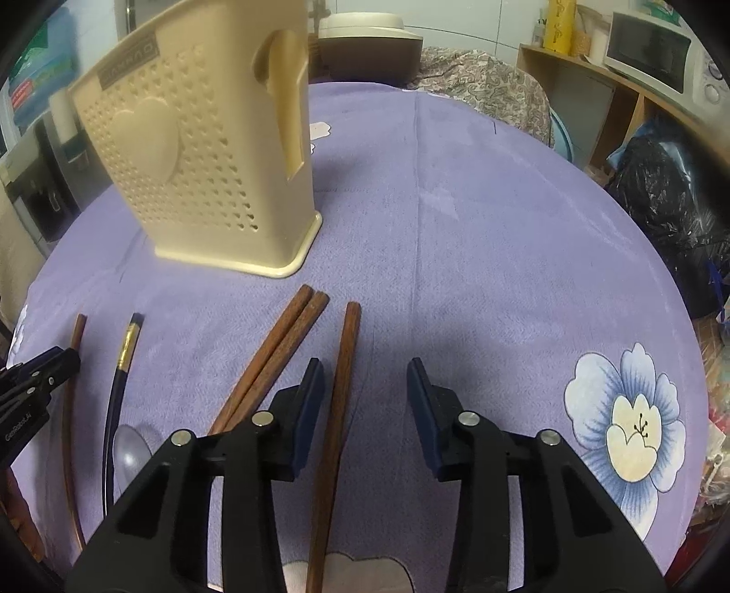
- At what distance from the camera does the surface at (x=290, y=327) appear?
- About 5.4 inches.
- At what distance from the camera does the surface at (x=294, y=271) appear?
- About 6.3 inches.
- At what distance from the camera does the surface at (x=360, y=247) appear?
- About 6.8 inches.
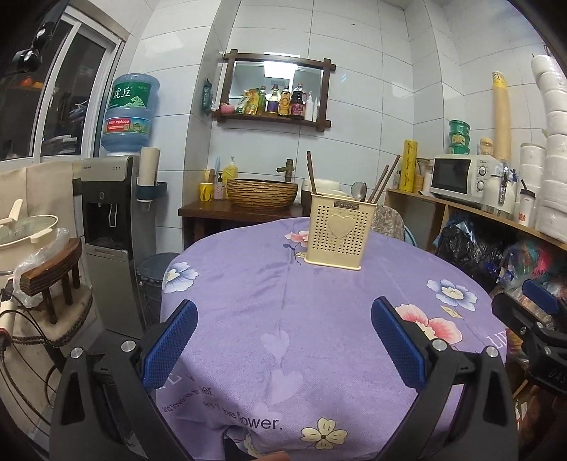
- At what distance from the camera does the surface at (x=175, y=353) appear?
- About 3.1 inches.
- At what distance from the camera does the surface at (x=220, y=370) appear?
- About 7.4 inches.
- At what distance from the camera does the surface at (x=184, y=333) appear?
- About 3.6 inches.
